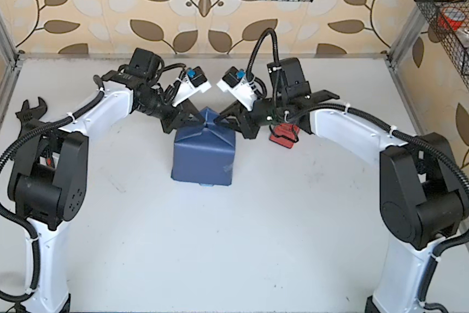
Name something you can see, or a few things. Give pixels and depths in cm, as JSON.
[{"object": "red white object in basket", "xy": [449, 15], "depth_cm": 89.9}]
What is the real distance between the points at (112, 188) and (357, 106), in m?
0.69
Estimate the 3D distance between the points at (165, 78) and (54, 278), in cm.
41.5
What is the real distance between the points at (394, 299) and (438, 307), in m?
0.12
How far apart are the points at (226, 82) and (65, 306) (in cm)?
50.2
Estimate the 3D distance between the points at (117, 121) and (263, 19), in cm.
64.1
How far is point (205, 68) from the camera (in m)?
0.84
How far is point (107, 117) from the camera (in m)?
0.64
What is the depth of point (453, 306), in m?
0.68
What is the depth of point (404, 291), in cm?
59.7
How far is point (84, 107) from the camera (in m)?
0.61
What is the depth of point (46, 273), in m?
0.61
